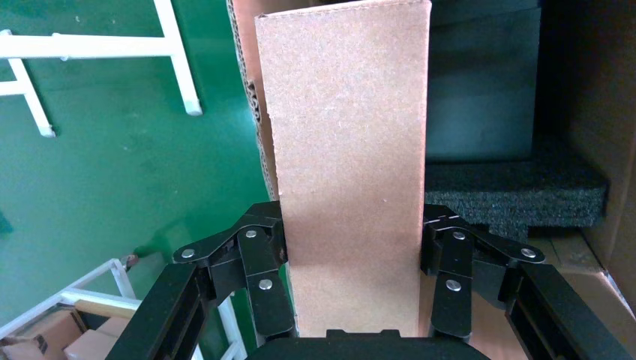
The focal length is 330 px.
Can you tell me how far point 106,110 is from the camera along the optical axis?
1.585m

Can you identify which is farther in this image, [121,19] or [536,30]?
[121,19]

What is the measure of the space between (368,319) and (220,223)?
1.608 metres

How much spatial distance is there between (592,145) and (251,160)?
122.4 centimetres

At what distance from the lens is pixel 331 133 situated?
0.121 metres

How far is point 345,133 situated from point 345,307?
0.256 feet

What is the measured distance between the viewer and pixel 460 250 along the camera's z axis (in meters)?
0.114

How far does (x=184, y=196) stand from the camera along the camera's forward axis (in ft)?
5.429

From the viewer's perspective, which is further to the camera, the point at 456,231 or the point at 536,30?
the point at 536,30

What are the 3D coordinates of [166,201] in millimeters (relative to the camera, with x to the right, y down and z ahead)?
(-802, 92, 1717)

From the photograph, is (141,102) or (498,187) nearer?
(498,187)

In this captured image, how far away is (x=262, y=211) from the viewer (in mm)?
148

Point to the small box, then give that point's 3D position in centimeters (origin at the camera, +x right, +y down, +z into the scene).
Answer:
(345, 136), at (1.0, -1.8, 12.0)

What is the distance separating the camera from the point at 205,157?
1501mm

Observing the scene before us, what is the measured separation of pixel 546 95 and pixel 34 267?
131.04 inches

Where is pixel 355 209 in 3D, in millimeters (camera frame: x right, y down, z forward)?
(14, 10, 130)

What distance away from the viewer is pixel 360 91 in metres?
0.114

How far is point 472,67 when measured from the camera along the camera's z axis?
386mm
